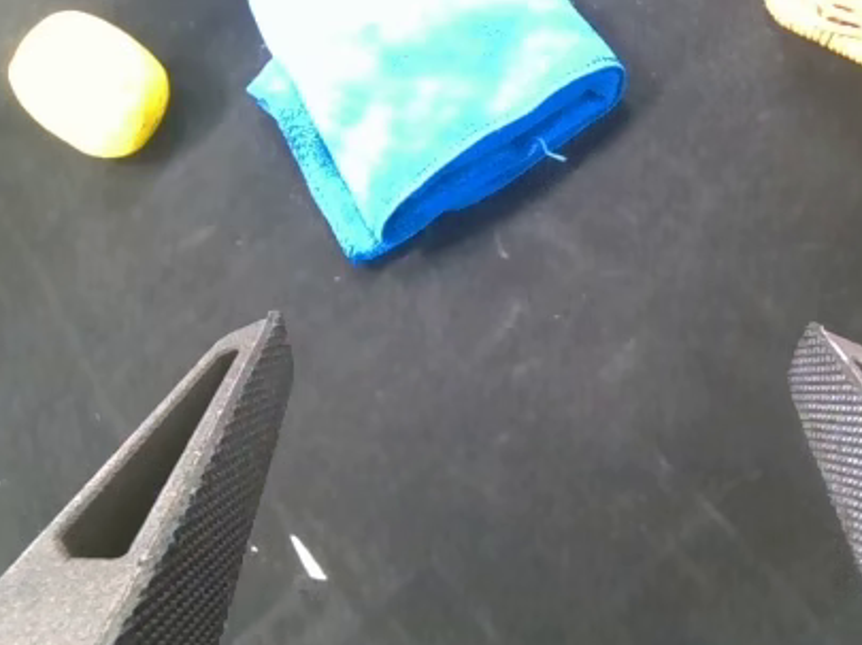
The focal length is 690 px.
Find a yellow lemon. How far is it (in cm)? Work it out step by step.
Position in the image: (90, 79)
Opposite edges: (24, 40), (154, 126)
Size in pixels = √((154 - 24)² + (126 - 40)²) = 156 px
Actual size ≈ 7.3 cm
Distance = focal length × actual size / size in pixels = 690 × 7.3 / 156 = 32.3 cm
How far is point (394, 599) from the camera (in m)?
0.238
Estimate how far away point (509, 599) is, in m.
0.225
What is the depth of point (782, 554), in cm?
20.3
